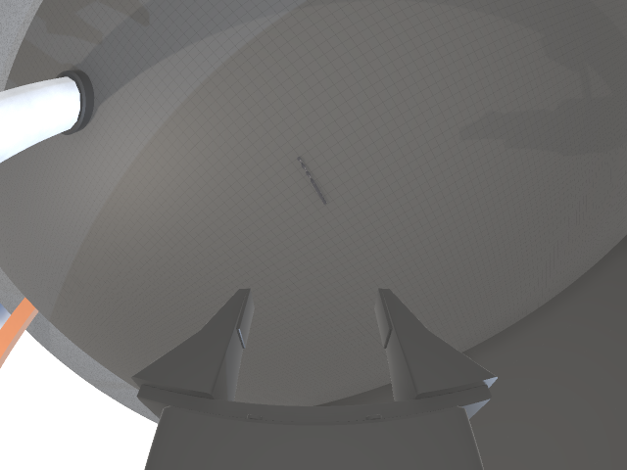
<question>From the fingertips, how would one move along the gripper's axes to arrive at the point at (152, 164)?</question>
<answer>0.202 m to the left, 0.022 m up and 0.199 m forward in the gripper frame.</answer>
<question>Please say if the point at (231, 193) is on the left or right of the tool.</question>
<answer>The answer is left.</answer>
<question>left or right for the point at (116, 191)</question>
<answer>Hmm, left.</answer>
